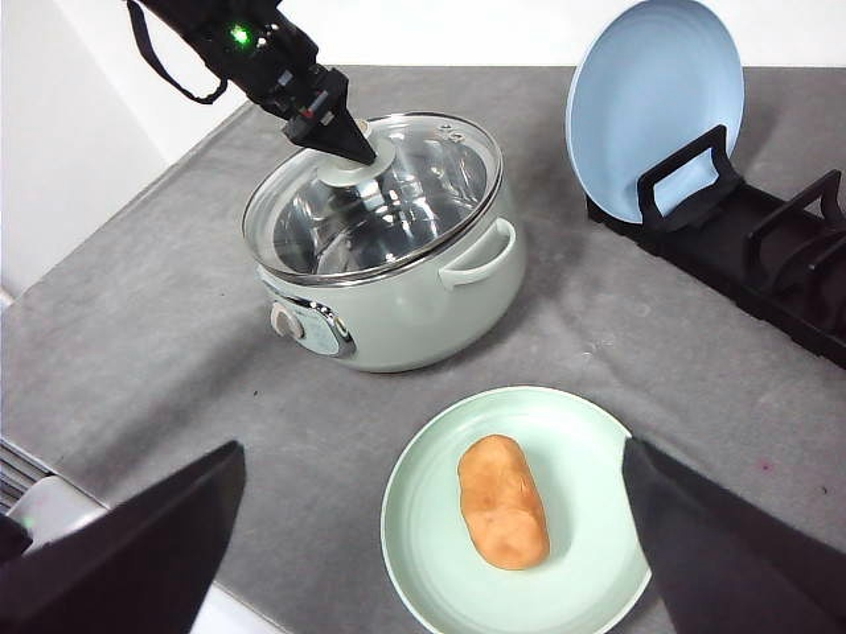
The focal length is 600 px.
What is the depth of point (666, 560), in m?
0.11
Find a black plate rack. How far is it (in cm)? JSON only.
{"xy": [773, 256], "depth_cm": 52.2}
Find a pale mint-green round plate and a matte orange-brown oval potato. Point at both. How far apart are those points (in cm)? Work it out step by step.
Pale mint-green round plate: pixel (591, 580), depth ≈ 40.0 cm
Matte orange-brown oval potato: pixel (500, 501), depth ≈ 40.2 cm
Gap across the image ≈ 7.9 cm
Depth gap = 40.2 − 40.0 = 0.2 cm
Total distance = √(gap across the image² + depth gap²) = √(7.9² + 0.2²) = 7.9 cm
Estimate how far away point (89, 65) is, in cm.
143.5
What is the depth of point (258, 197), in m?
0.58
